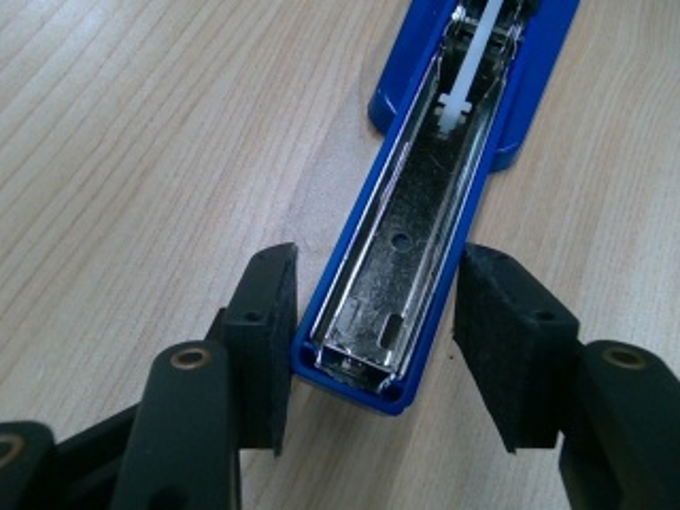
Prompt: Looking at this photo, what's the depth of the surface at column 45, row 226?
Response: 0.132m.

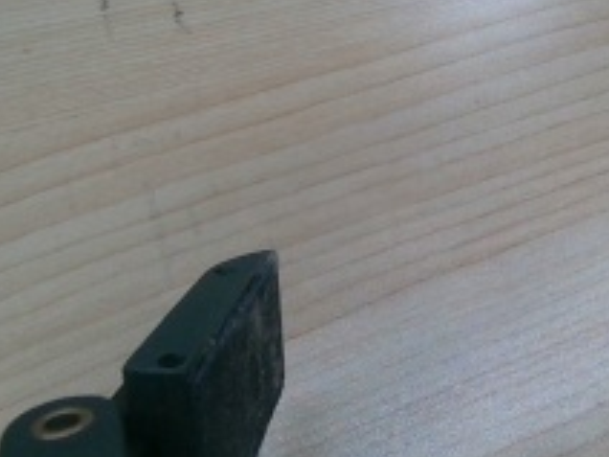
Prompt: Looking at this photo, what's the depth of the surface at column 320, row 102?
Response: 0.182m.

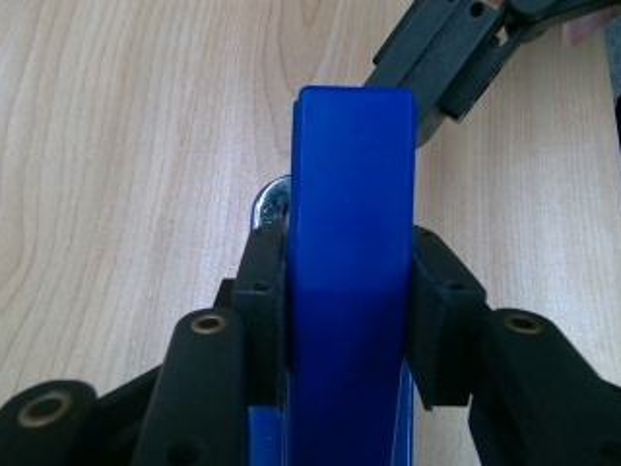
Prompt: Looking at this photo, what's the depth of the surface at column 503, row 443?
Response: 0.060m.

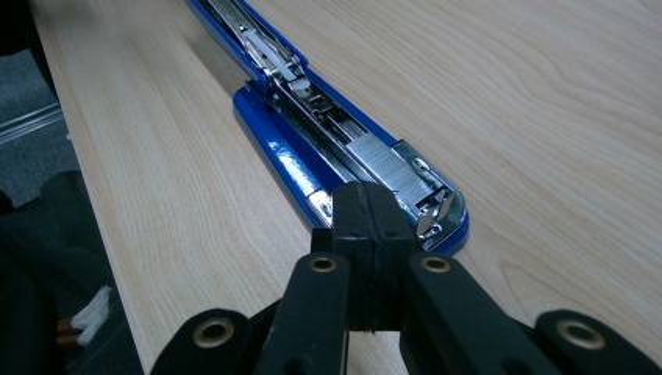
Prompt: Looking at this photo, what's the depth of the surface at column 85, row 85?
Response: 0.214m.

